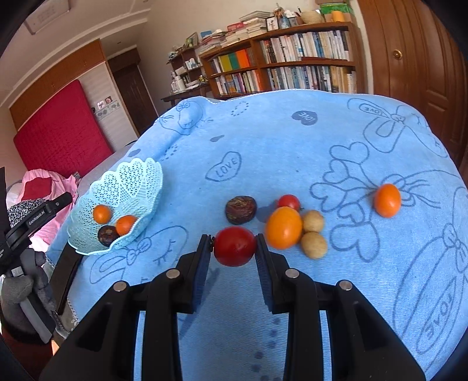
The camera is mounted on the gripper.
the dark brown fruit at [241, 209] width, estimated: 4cm
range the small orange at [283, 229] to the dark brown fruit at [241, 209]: 6cm
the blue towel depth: 27cm
